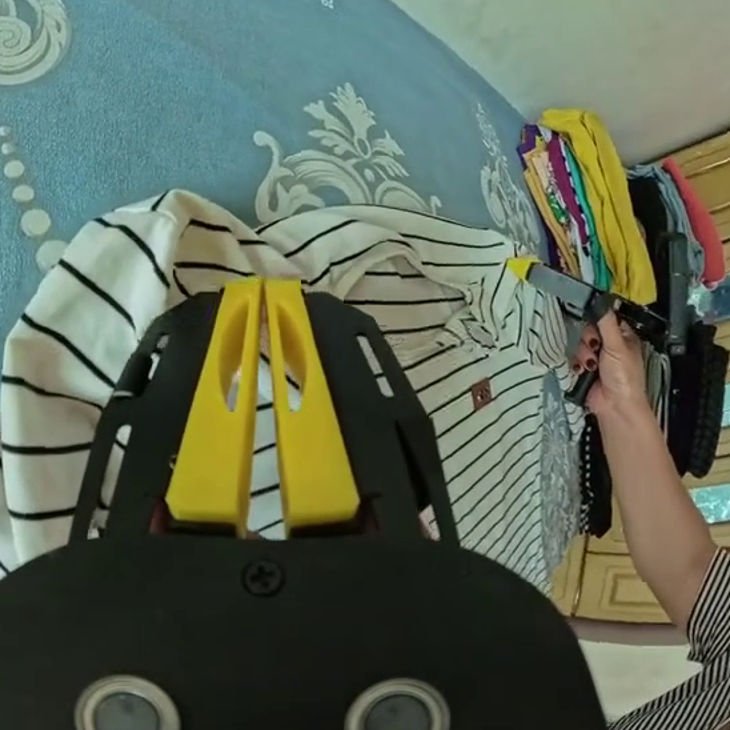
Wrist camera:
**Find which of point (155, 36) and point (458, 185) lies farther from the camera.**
point (458, 185)

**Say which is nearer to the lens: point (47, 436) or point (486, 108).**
point (47, 436)

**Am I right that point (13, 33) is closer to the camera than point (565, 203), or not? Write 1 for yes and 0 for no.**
1

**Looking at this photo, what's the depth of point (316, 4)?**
43.6 centimetres

